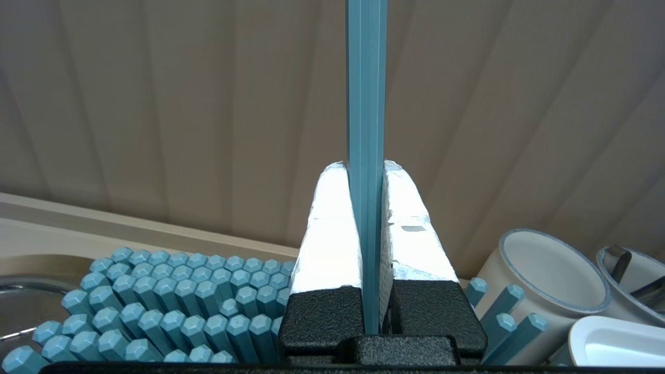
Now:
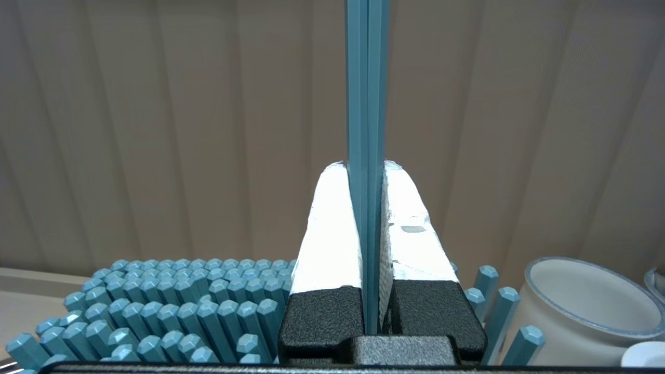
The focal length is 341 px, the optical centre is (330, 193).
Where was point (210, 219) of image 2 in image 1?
[186, 157]
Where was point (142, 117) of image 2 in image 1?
[107, 30]
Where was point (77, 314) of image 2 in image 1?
[82, 319]
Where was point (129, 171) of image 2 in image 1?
[90, 92]
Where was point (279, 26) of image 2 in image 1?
out of view
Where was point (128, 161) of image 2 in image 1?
[89, 81]
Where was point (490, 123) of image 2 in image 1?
[500, 96]
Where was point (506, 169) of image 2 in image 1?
[504, 143]
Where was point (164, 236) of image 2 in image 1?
[133, 168]
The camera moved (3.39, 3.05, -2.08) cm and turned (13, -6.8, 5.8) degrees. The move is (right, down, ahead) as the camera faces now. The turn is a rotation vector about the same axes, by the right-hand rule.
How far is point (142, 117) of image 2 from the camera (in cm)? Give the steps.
Match in image 1: (107, 30)
Lens distortion: small
With the camera's turn undone = (107, 30) rotated by (-13, 6.8, -5.8) degrees = (164, 142)
Shift in y = 142 - 117 = 25 px
Pixels from centre = 142 - 193 = -51 px
Depth = (focal length * move down - pixels from centre * move ahead) / shift = (341 * 3.05 - (-51) * (-2.08)) / 25 = (1040.05 - 106.08) / 25 = 933.97 / 25 = 37.4 cm
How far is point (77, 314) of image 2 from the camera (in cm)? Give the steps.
Match in image 1: (82, 319)
Lens distortion: small
With the camera's turn undone = (82, 319) rotated by (-13, 6.8, -5.8) degrees = (132, 427)
Shift in y = 427 - 314 = 113 px
Pixels from centre = 427 - 193 = 234 px
Depth = (focal length * move down - pixels from centre * move ahead) / shift = (341 * 3.05 - 234 * (-2.08)) / 113 = (1040.05 - (-486.72)) / 113 = 1526.77 / 113 = 13.5 cm
